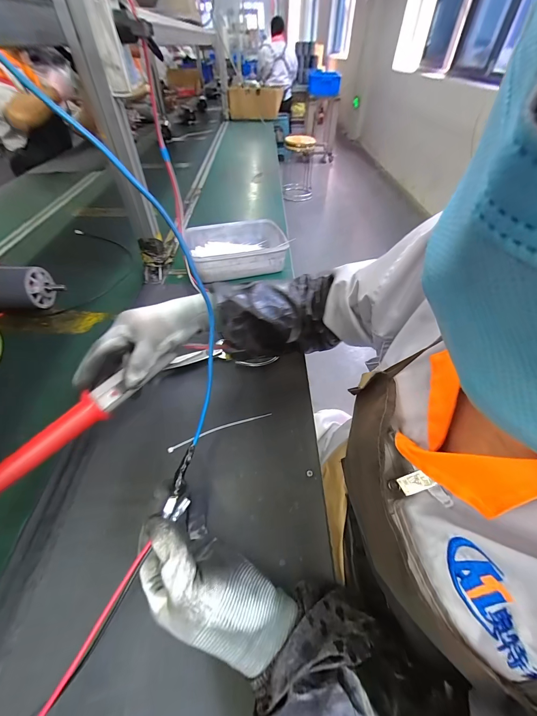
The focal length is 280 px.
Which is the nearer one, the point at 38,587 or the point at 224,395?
the point at 38,587

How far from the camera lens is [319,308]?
39.3cm

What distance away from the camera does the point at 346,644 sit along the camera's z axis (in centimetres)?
21.2

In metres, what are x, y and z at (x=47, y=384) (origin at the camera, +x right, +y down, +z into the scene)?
(-0.385, 0.046, 0.490)

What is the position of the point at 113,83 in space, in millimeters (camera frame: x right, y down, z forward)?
(-232, -413, 424)

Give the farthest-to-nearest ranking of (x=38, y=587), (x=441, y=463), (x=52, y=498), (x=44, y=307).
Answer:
(x=44, y=307), (x=52, y=498), (x=38, y=587), (x=441, y=463)

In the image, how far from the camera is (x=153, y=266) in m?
0.64

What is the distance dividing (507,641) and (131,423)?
1.324 ft

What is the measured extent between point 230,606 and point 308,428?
0.740 feet

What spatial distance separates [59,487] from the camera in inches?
13.38

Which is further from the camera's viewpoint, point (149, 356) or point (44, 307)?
point (44, 307)

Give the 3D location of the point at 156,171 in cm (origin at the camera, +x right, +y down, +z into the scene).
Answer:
(-48.9, -81.3, 123.1)

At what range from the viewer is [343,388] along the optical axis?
1.27 meters

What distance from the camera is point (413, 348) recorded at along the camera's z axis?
256mm

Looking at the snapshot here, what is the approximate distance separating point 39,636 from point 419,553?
341 mm

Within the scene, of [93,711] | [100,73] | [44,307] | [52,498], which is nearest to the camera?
[93,711]

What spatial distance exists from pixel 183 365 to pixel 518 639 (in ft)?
1.44

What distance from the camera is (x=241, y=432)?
402mm

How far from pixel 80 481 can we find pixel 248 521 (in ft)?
0.69

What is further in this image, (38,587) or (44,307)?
(44,307)

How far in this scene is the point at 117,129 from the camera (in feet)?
1.57

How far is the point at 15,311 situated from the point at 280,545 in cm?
66.5

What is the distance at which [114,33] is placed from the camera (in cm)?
38.5
